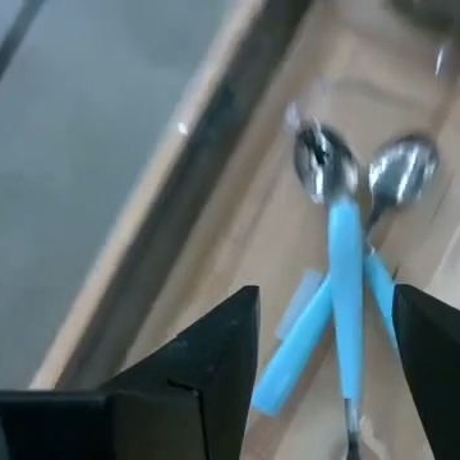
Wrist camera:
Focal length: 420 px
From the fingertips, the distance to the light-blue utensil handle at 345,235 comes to 8 centimetres.
